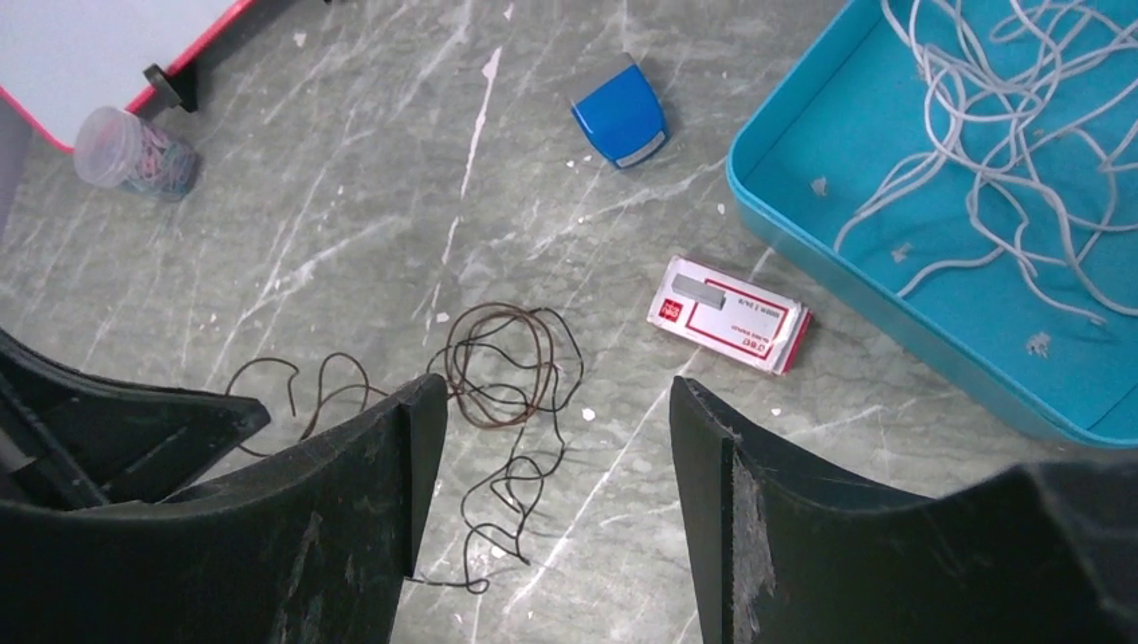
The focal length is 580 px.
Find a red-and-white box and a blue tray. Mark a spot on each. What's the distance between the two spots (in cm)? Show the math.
Red-and-white box: at (737, 318), depth ≈ 28.2 cm
Blue tray: at (835, 126), depth ≈ 28.9 cm
Gap in the image plane ≈ 10.9 cm
Depth gap = 28.9 − 28.2 = 0.7 cm
Total distance = √(gap in the image plane² + depth gap²) = √(10.9² + 0.7²) = 10.9 cm
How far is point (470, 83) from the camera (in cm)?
37.7
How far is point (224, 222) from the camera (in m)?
0.444
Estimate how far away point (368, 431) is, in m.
0.102
